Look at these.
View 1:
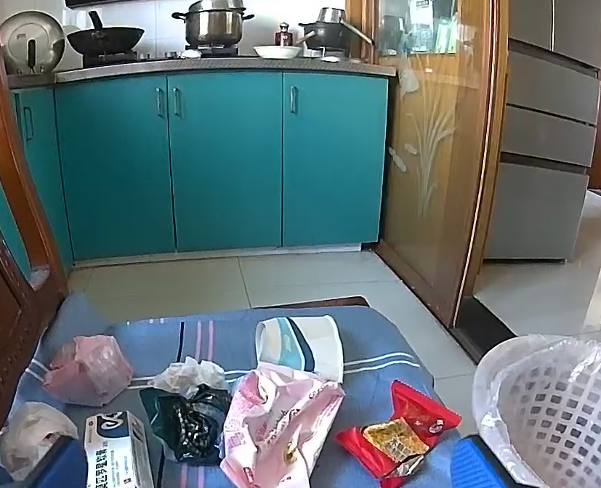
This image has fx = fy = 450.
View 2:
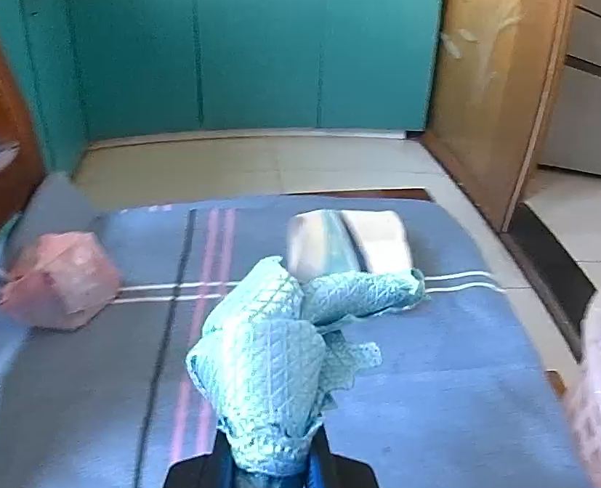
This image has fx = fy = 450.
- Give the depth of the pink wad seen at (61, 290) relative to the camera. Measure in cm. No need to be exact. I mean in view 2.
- 29 cm
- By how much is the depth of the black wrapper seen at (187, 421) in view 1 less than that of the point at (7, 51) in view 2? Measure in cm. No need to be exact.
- 52 cm
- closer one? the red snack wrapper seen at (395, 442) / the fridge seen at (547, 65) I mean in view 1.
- the red snack wrapper
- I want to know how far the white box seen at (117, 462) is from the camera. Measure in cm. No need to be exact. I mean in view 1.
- 27 cm
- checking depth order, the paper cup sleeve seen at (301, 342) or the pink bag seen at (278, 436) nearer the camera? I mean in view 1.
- the pink bag
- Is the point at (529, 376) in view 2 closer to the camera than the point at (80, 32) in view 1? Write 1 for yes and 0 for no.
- 1
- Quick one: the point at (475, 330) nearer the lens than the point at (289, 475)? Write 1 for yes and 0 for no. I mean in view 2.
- 0
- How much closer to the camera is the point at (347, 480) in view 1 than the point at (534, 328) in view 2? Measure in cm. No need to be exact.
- 63 cm
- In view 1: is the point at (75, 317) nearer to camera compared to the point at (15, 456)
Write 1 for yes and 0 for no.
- 0
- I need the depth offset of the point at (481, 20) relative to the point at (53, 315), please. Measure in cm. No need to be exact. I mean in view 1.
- 67 cm
